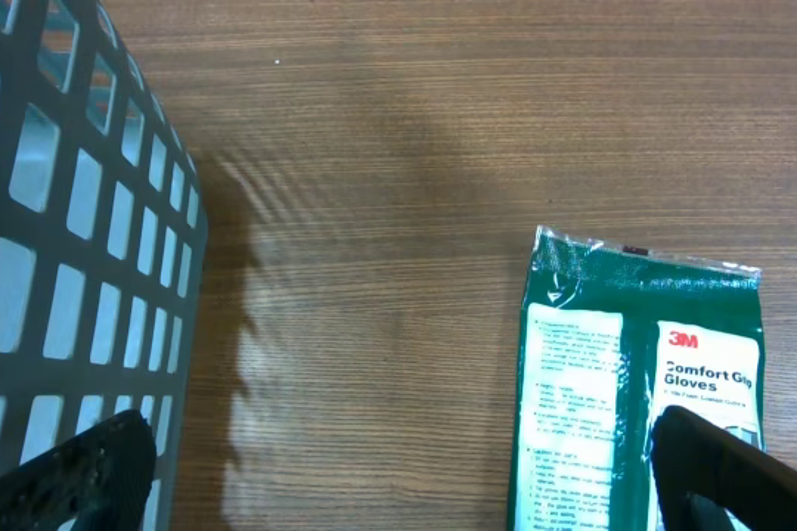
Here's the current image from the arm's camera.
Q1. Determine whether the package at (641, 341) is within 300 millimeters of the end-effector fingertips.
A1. Yes

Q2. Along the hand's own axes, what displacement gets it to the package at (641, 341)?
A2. Right 129 millimeters, down 79 millimeters and forward 145 millimeters

